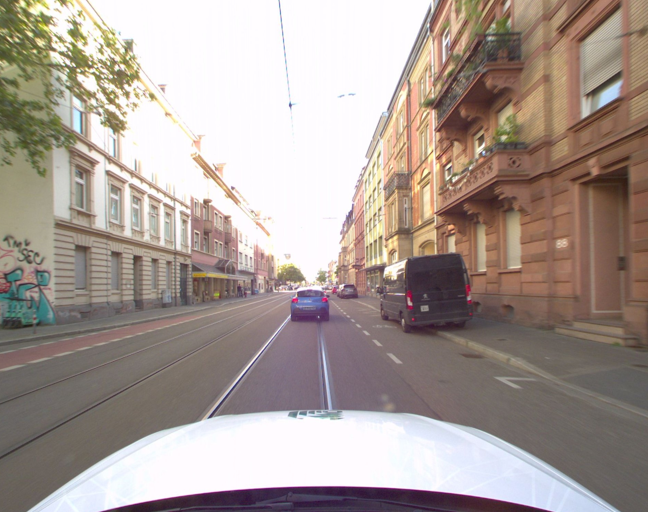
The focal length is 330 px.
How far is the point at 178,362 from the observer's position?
6521 millimetres

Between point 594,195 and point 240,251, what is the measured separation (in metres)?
44.5

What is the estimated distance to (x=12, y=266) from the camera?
1344cm

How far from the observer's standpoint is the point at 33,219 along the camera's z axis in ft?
44.8

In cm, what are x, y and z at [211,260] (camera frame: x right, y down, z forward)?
(-1225, 52, 3545)

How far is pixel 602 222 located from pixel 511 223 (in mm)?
3068

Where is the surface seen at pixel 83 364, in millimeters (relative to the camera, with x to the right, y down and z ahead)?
(-4933, 2189, 6433)

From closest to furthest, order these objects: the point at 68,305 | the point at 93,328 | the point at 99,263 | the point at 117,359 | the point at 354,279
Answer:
the point at 117,359, the point at 93,328, the point at 68,305, the point at 99,263, the point at 354,279

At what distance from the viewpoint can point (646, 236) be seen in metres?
7.25

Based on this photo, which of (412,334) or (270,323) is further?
(270,323)

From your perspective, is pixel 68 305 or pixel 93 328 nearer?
pixel 93 328

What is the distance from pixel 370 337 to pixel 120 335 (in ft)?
27.9

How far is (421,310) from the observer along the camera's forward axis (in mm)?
10545

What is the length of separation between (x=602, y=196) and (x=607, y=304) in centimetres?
280

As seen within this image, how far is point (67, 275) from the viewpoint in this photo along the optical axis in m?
14.2

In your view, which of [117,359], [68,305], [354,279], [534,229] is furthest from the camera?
[354,279]

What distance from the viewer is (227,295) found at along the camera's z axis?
42.2 metres

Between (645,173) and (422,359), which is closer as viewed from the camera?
(422,359)

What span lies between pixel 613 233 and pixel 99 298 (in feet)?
67.2

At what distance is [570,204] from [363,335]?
21.7ft

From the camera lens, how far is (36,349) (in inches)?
341

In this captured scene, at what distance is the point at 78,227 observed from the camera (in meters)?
14.9

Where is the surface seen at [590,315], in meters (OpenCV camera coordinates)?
(6.98, 1.57, 8.99)
